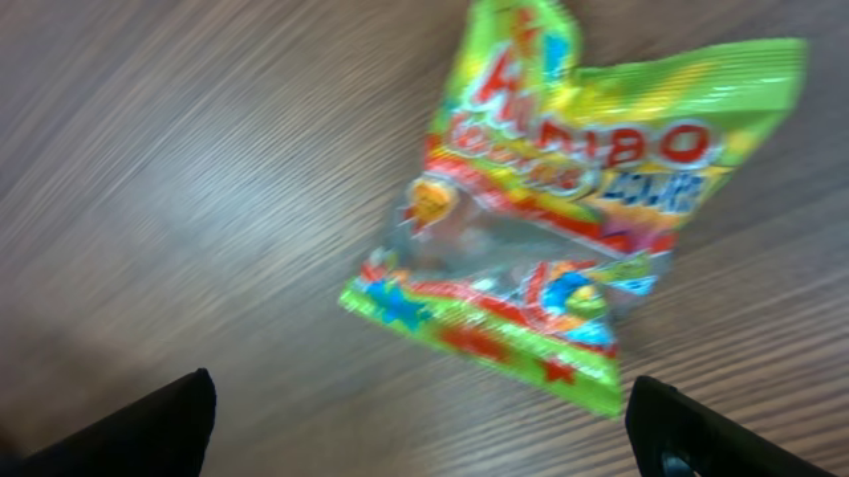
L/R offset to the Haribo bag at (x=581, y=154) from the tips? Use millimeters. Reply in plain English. Just about 71 millimeters right.
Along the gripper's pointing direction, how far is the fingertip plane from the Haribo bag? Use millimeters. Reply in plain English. About 117 millimeters along the axis.
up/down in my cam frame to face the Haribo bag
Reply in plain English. Shift up, then it points at the Haribo bag.
